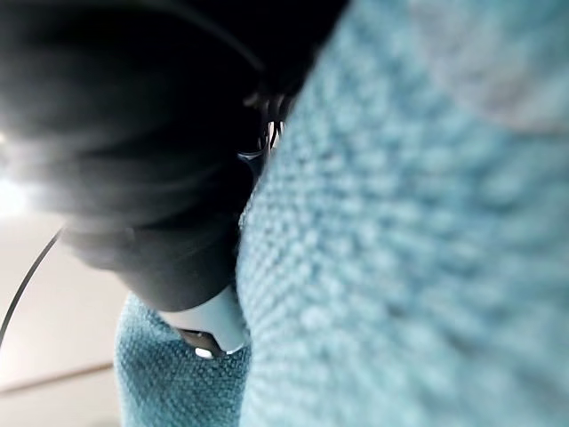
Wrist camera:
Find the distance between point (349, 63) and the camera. 4.7 cm
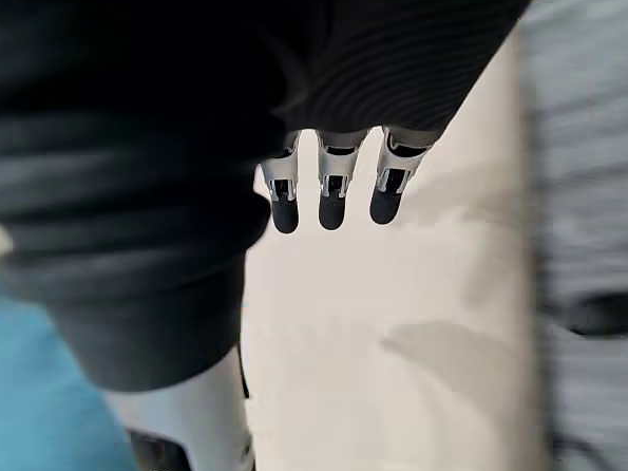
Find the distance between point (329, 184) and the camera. 14.1 cm
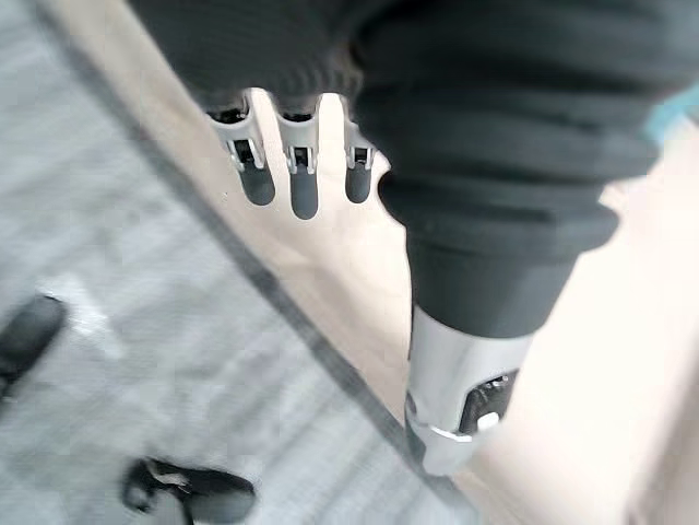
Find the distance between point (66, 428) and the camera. 49.0 cm
